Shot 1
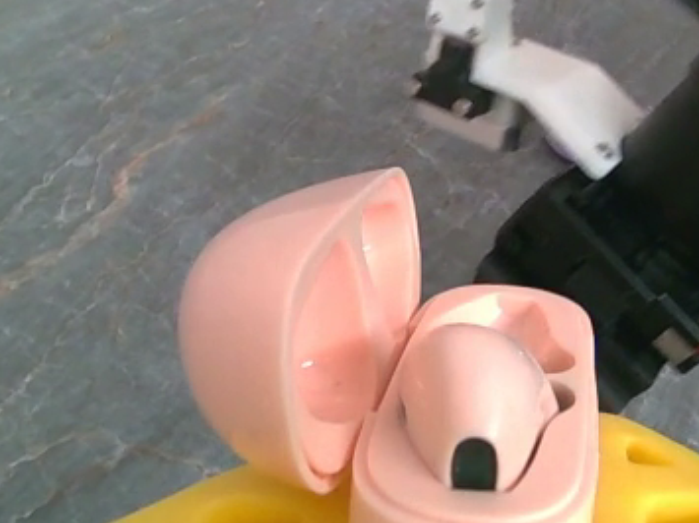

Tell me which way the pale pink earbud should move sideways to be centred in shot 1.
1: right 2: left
2
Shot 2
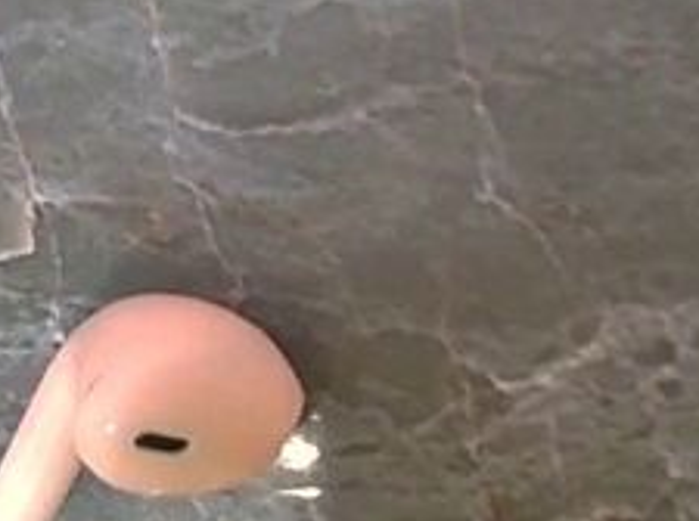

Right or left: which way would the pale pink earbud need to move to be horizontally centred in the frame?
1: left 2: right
2
